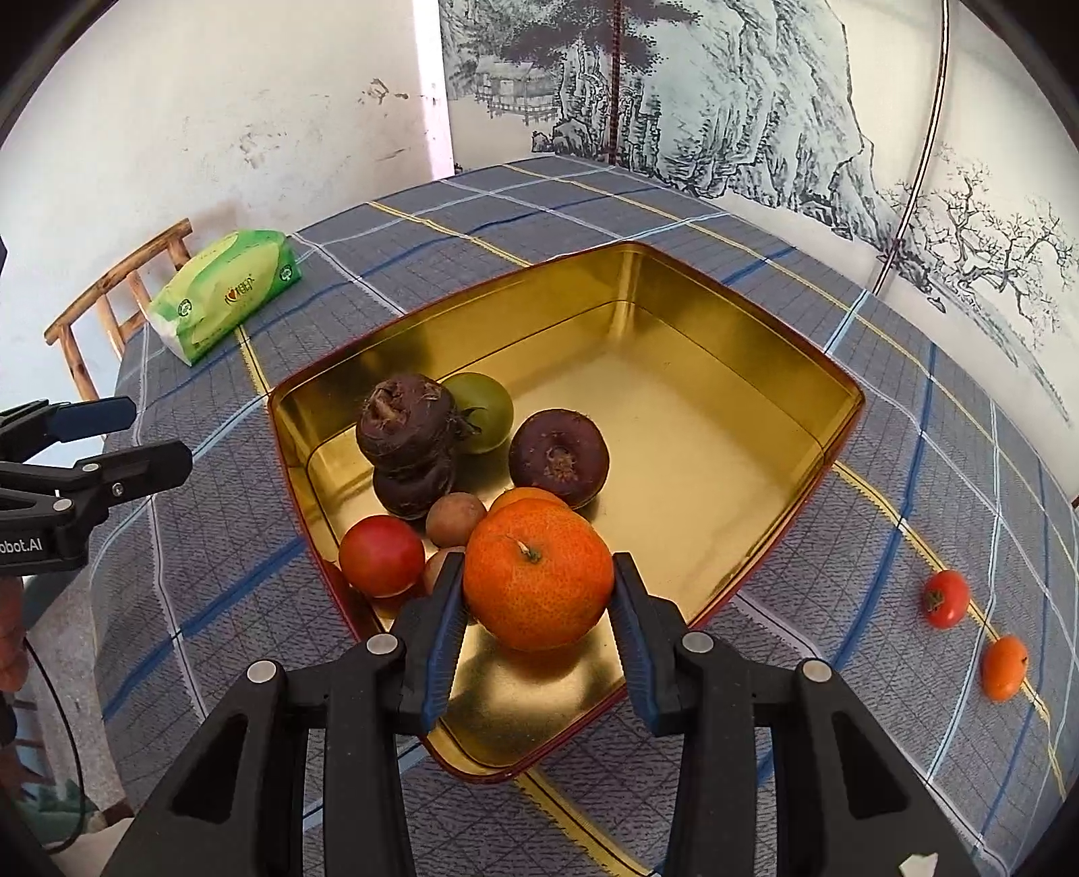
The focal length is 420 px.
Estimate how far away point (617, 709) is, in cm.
12.9
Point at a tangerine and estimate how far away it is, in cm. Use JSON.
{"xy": [537, 564], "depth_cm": 9.6}
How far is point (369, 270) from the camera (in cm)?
31.5
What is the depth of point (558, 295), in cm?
23.5
